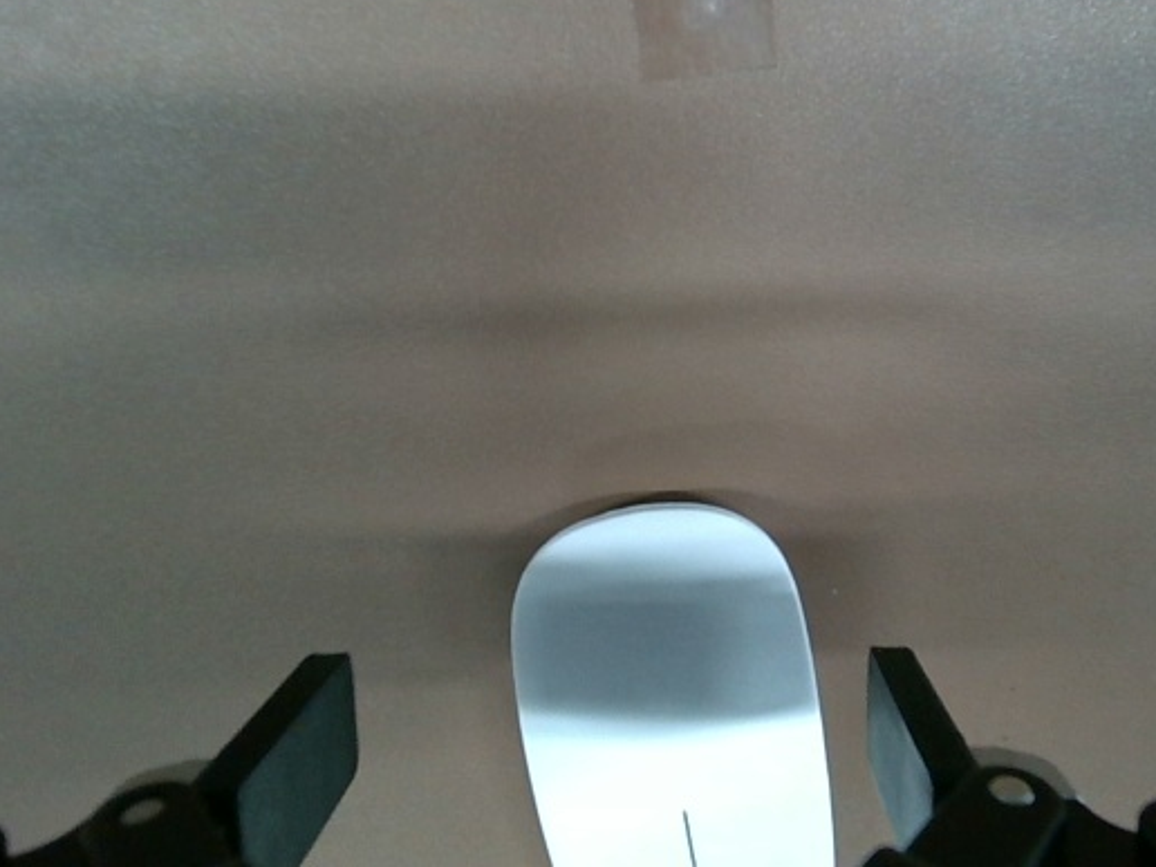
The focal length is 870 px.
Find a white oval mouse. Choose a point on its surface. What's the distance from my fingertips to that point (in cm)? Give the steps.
Where the fingertips would meet: at (615, 667), depth ≈ 16.4 cm
White oval mouse: at (666, 682), depth ≈ 17.2 cm
Forward = object depth - fingertip depth = 17.2 - 16.4 = 0.8 cm
Right of the fingertips ≈ 1.0 cm
Down from the fingertips ≈ 0.6 cm
Total distance = sqrt(forward^2 + right^2 + down^2) = sqrt(0.8^2 + 1.0^2 + 0.6^2) = 1.4 cm
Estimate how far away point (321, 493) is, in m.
0.17
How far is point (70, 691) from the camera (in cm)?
18.3
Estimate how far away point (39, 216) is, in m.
0.16
